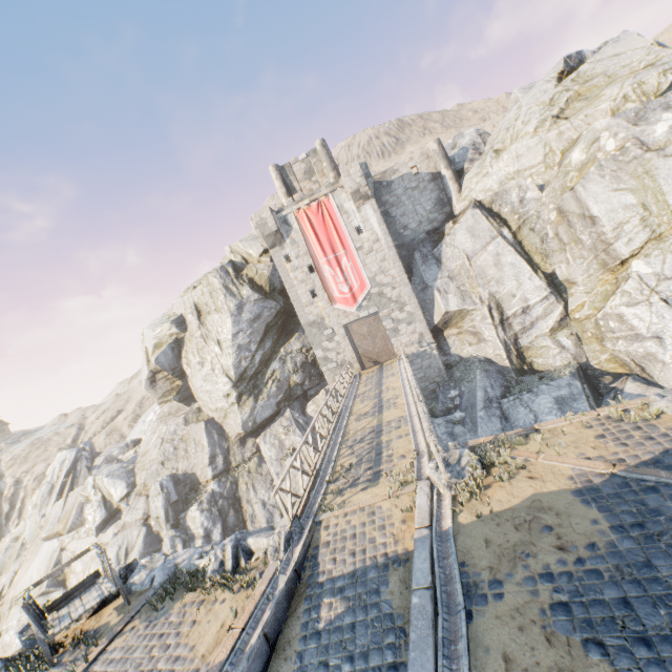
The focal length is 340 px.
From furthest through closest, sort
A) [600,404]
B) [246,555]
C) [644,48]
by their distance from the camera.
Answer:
[644,48]
[600,404]
[246,555]

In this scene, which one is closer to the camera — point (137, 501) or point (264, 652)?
point (264, 652)

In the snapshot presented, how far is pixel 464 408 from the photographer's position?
23.0m

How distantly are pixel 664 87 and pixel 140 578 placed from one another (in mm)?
31559

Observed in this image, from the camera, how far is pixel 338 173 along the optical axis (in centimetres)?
3002

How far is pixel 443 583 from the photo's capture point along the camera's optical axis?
5.66 meters

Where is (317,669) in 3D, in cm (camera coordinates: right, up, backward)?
(-32, -574, -578)

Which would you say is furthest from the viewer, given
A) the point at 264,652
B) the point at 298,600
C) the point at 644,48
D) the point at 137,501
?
the point at 137,501

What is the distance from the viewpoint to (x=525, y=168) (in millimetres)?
22969

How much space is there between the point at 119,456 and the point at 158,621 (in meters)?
31.4

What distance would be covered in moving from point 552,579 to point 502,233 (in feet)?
74.9

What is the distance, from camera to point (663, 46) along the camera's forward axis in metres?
19.2

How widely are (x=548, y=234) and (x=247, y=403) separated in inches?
995

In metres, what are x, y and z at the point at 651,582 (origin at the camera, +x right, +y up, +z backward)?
(4.18, -3.26, -4.45)

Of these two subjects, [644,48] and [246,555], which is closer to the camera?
[246,555]

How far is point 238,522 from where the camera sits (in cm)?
2534

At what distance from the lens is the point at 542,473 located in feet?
24.0

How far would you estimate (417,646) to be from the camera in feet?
15.6

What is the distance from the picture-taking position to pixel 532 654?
423 cm

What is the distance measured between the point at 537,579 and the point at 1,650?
557 inches

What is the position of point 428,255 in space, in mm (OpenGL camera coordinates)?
(7545, 6522, -27281)

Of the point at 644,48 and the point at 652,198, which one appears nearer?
the point at 652,198

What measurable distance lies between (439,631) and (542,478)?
12.7ft
